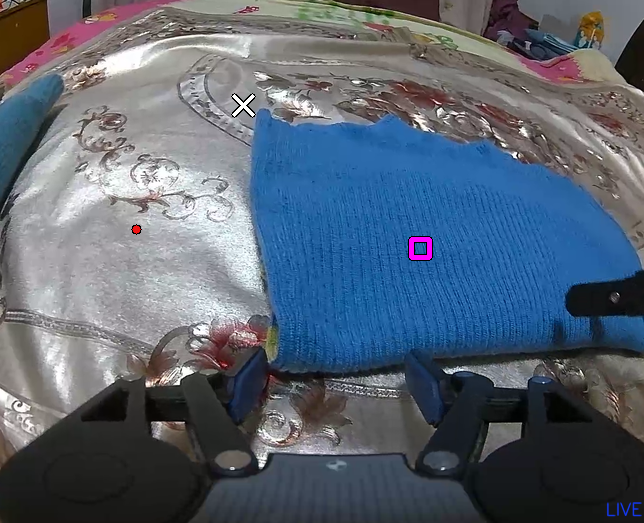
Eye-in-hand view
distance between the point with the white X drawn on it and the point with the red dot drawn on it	18.8 centimetres.
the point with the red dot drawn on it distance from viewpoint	20.3 centimetres.
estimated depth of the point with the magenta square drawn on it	20.8 centimetres.
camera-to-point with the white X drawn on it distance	32.6 centimetres.
